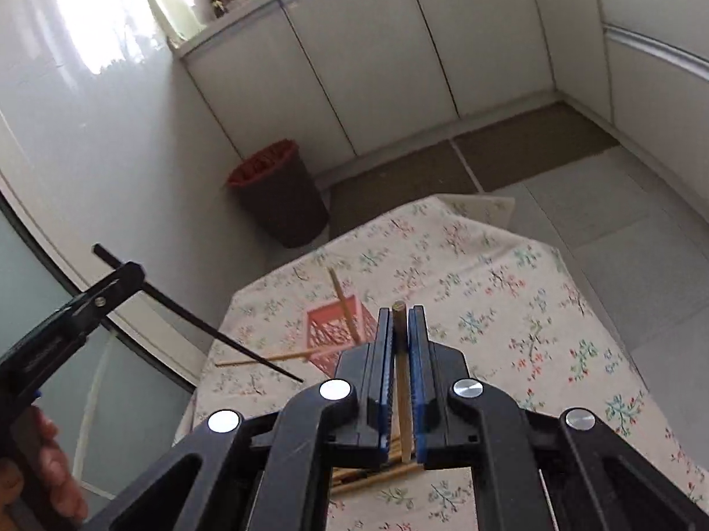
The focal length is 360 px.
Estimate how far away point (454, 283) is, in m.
0.51
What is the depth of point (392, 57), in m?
1.09
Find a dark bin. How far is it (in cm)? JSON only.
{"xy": [273, 185], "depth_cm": 102.6}
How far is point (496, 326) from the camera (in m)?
0.43
